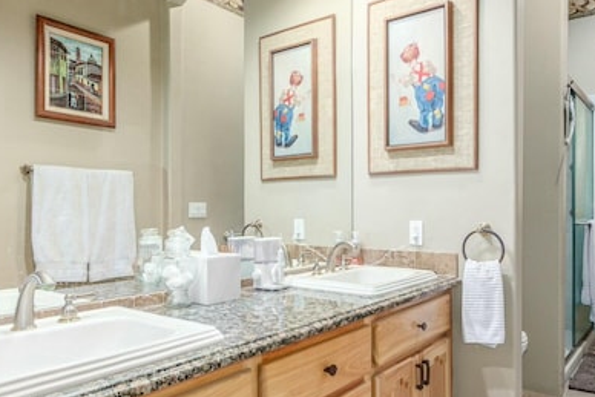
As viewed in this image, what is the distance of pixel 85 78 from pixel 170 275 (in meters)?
0.66

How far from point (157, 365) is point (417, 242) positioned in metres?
1.54

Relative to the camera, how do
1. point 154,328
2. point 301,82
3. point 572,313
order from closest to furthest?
1. point 154,328
2. point 301,82
3. point 572,313

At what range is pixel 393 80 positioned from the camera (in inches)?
92.7

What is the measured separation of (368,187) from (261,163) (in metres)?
0.59

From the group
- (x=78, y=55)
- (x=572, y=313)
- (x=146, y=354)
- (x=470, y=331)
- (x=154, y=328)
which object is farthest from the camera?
(x=572, y=313)

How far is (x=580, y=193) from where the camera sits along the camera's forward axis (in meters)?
3.43

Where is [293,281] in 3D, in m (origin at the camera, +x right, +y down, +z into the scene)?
(-0.01, 0.34, 1.96)

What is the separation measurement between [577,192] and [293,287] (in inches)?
97.7

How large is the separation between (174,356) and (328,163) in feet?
5.11

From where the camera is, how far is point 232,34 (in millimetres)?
2033

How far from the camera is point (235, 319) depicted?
140 centimetres

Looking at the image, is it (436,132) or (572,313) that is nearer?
(436,132)

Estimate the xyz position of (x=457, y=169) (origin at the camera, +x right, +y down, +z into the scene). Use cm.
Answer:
(74, -13, 216)

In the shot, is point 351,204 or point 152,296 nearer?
point 152,296

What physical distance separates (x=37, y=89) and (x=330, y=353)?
114cm

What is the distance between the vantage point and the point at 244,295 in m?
1.77

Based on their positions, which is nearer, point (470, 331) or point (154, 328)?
point (154, 328)

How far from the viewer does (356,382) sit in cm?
150

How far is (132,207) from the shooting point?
5.30 ft

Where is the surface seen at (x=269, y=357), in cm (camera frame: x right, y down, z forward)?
(-7, 41, 121)

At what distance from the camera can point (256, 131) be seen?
86.2 inches

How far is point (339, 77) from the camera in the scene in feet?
8.11
